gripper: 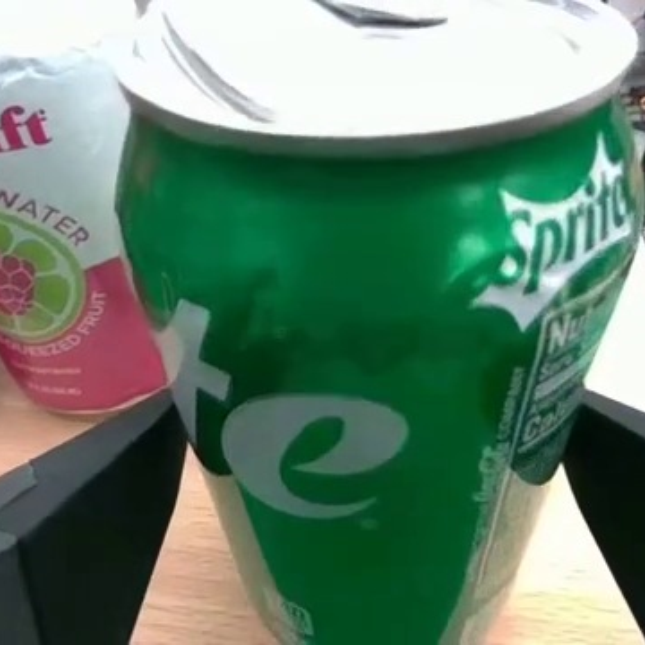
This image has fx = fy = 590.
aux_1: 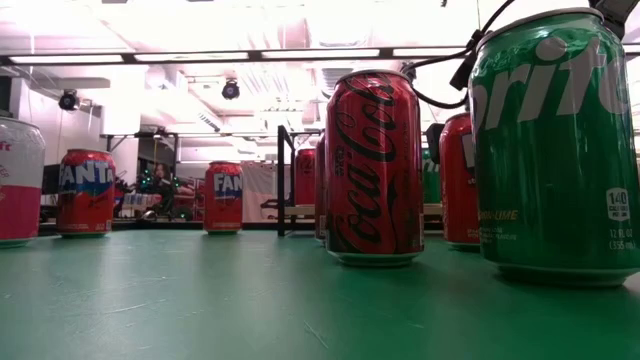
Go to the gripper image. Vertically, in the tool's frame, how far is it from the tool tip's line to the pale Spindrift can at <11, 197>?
Approximately 3.6 centimeters up.
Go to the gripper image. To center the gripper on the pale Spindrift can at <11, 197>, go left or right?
I'm going with left.
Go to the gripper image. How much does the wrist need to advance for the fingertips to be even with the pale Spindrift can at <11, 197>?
3.2 centimeters ahead.
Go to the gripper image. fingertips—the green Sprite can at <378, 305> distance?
My estimate: 5.4 centimeters.
